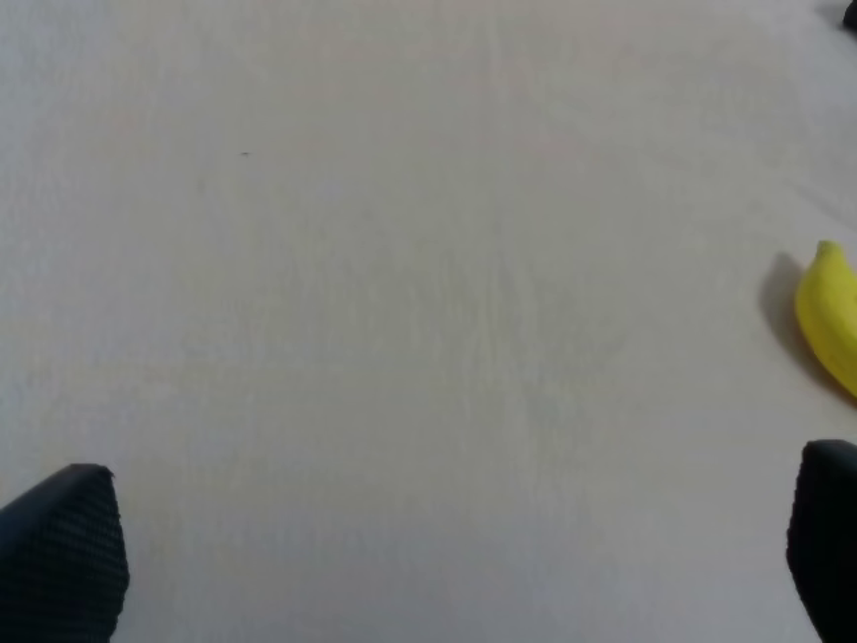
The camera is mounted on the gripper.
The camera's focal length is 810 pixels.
(1) How far is the fingertip position from the yellow banana seen at (825,300)? A rough figure will do. Say it as you would aloud.
Solution: thirteen inches
